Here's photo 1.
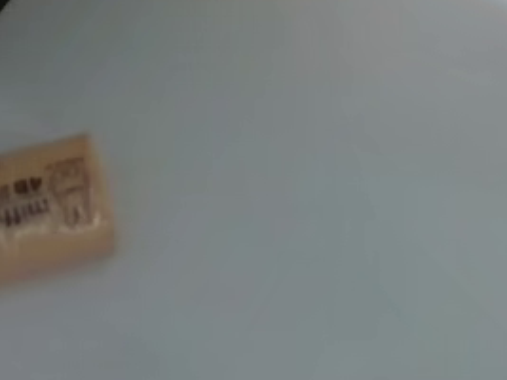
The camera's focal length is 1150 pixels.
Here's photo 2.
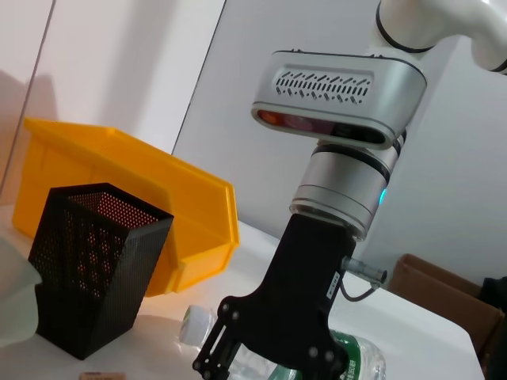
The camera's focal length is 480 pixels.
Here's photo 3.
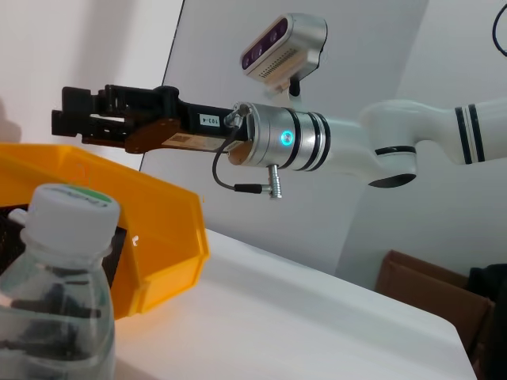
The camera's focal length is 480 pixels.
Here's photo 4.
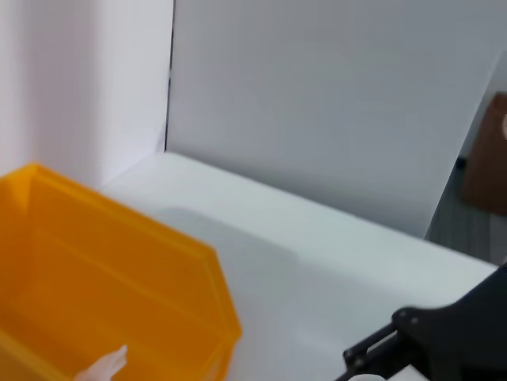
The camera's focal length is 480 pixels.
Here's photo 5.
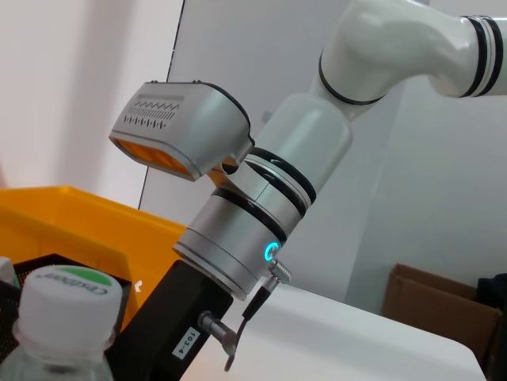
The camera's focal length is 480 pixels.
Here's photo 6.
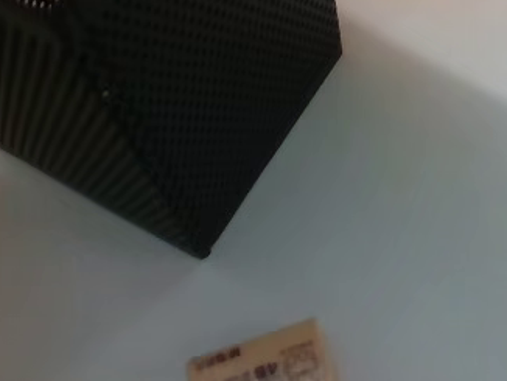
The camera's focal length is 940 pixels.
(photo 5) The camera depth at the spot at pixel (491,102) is 2.52 m.
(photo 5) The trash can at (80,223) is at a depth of 0.56 m.
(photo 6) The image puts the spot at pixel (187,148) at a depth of 0.21 m.
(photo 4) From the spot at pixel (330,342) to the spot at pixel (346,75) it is 0.33 m.
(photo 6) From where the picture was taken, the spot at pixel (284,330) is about 0.22 m away.
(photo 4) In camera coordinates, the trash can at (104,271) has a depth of 0.40 m.
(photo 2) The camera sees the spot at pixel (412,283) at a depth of 2.49 m.
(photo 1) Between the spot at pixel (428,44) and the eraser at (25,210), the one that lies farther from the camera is the spot at pixel (428,44).
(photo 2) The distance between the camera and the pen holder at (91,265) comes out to 0.35 m.
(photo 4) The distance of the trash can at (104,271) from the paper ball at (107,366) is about 0.09 m.
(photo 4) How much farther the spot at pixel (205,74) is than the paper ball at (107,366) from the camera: 0.34 m.
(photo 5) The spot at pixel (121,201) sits 0.83 m from the camera.
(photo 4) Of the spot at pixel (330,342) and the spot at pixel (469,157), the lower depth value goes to the spot at pixel (330,342).
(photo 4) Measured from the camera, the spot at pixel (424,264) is 0.59 m away.
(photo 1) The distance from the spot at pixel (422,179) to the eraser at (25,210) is 0.08 m.
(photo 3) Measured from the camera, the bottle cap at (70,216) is 0.17 m away.
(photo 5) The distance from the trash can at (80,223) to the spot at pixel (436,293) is 2.23 m.
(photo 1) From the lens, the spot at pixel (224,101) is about 0.24 m away.
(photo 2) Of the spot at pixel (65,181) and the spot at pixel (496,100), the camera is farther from the spot at pixel (496,100).
